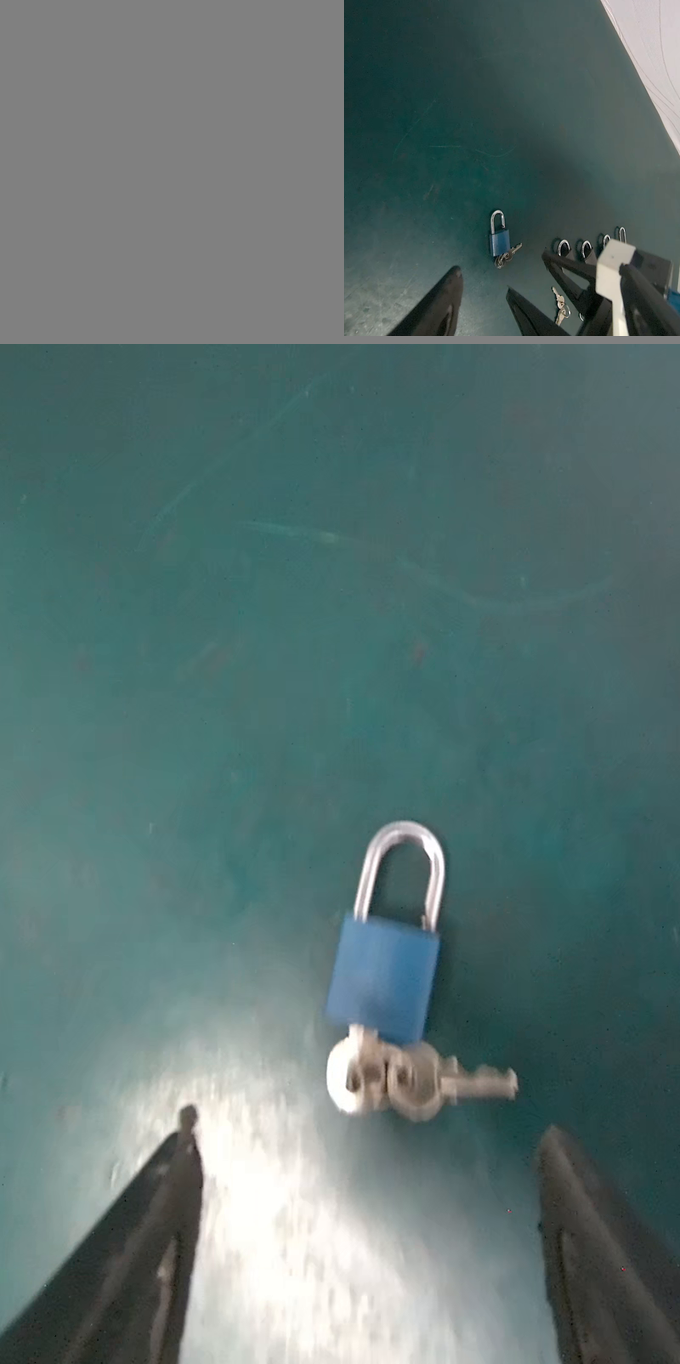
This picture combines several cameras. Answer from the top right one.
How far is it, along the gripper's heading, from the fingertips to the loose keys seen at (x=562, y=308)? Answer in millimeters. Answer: 139 mm
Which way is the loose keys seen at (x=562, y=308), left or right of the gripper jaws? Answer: right
